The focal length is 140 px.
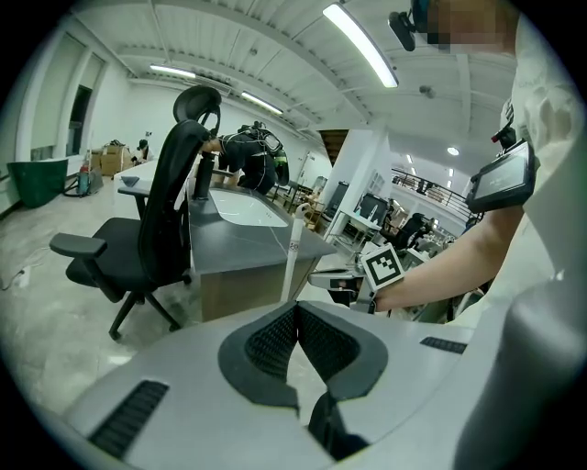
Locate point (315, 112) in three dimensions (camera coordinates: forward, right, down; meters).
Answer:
(2.970, 0.565, -3.225)

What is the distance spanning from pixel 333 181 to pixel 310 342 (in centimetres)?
355.8

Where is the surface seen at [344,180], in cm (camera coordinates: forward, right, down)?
(314.1, 120.6, -129.8)

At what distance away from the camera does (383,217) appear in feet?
7.74

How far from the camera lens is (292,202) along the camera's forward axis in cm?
319.7

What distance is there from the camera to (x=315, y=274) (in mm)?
294

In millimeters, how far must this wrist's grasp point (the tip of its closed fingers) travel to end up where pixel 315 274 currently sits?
192

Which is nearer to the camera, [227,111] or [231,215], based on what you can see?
[231,215]

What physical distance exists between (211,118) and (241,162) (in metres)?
3.77

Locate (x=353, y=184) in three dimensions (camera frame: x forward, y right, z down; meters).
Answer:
(2.477, 1.136, -0.961)

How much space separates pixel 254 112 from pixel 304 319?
16.760 ft

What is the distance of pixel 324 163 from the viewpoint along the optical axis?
182.86 inches

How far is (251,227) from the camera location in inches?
17.11

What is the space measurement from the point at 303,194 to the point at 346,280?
10.631 feet

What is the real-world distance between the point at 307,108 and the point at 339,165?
70.99 inches

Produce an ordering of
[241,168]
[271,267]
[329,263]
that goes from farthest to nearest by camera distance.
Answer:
[329,263] > [241,168] > [271,267]

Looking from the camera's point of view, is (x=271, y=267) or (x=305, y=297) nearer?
(x=271, y=267)

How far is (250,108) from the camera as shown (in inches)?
126.99

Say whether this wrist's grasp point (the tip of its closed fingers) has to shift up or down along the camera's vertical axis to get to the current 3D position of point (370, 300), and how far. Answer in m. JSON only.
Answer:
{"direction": "down", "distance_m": 0.073}

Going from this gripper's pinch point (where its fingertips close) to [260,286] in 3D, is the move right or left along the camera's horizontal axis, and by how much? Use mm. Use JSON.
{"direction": "left", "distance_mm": 118}

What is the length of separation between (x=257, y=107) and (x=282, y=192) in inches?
110.57

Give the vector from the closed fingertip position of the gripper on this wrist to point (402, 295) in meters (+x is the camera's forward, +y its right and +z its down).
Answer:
(0.098, 0.192, 0.061)

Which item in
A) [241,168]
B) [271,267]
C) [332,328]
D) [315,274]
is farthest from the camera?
[241,168]

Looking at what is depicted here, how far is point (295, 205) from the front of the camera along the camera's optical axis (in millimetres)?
3389

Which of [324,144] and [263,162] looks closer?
[263,162]

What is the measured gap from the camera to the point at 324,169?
4668mm

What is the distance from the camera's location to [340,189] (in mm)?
3127
